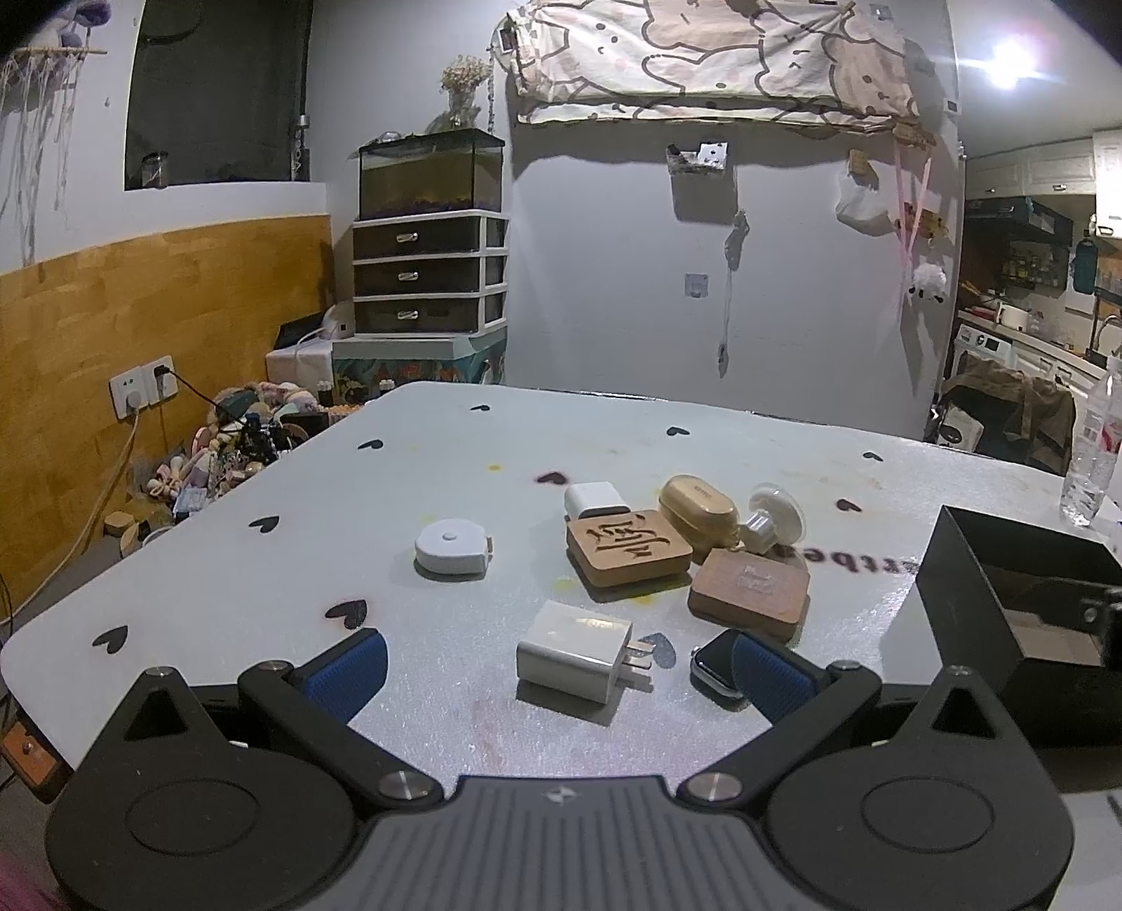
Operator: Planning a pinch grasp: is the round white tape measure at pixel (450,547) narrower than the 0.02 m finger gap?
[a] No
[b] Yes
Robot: [a]
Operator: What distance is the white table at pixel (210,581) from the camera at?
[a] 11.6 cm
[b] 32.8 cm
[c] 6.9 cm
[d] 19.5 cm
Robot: [b]
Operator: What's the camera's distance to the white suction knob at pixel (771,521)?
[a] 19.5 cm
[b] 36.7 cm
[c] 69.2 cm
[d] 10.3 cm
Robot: [b]
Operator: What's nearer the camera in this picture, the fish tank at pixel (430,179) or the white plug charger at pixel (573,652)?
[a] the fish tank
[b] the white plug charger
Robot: [b]
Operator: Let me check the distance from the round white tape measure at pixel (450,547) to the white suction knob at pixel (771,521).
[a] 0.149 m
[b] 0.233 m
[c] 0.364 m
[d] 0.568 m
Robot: [b]
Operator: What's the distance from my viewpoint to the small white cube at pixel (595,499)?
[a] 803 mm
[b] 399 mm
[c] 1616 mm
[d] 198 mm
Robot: [b]
